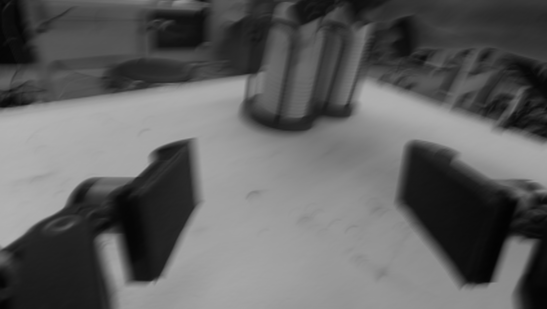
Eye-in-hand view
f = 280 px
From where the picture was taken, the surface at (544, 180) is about 364 mm away.
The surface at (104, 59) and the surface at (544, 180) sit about 2432 mm from each other.
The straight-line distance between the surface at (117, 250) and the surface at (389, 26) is 342 mm.
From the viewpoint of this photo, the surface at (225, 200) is 238 mm away.
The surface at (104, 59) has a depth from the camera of 2046 mm.
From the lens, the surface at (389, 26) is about 317 mm away.
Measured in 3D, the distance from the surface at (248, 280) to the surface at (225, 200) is 78 mm.
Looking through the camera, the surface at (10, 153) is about 246 mm away.
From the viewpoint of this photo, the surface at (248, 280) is 177 mm away.
